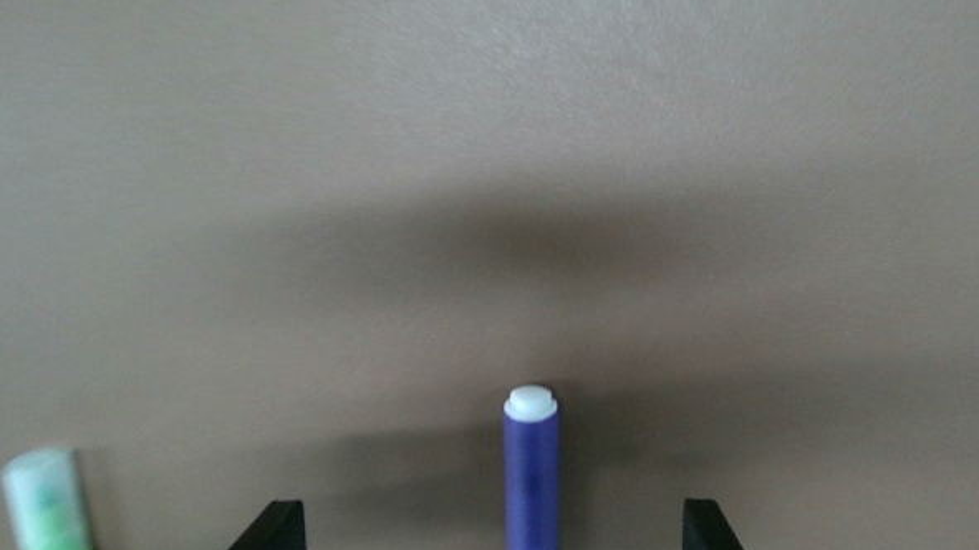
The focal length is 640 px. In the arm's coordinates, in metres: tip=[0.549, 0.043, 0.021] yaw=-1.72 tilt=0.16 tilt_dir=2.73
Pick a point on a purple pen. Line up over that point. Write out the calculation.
Purple pen: at (532, 413)
Going straight down, the gripper lands at: (503, 465)
Offset right in the image ≈ 0.009 m
Offset up in the image ≈ 0.018 m
Image right, in the arm's axes = (cos(yaw), sin(yaw)) = (cos(-1.72), sin(-1.72)) = (-0.149, -0.989)
Image up, in the arm's axes = (-sin(yaw), cos(yaw)) = (0.989, -0.149)
Move = offset right × image right + offset up × image up = 0.009 × (-0.149, -0.989) + 0.018 × (0.989, -0.149) = (0.016, -0.012) m
New position = tip + move = (0.549, 0.043) + (0.016, -0.012) = (0.565, 0.031) m
Length of the move = √(0.016² + (-0.012)²) = 0.02000 m
Lined up to begin with (within 0.02 m)? 0.02000 ≥ 0.02, so no
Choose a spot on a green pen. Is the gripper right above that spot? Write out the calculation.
Green pen: at (53, 537)
Going straight down, the gripper lands at: (503, 465)
Offset right in the image ≈ -0.140 m
Offset up in the image ≈ -0.024 m
Image right, in the arm's axes = (cos(yaw), sin(yaw)) = (cos(-1.72), sin(-1.72)) = (-0.149, -0.989)
Image up, in the arm's axes = (-sin(yaw), cos(yaw)) = (0.989, -0.149)
Move = offset right × image right + offset up × image up = -0.140 × (-0.149, -0.989) + (-0.024) × (0.989, -0.149) = (-0.003, 0.142) m
New position = tip + move = (0.549, 0.043) + (-0.003, 0.142) = (0.546, 0.185) m
Length of the move = √((-0.003)² + 0.142²) = 0.142 m
Lined up (within 0.02 m)? 0.142 ≥ 0.02, so no
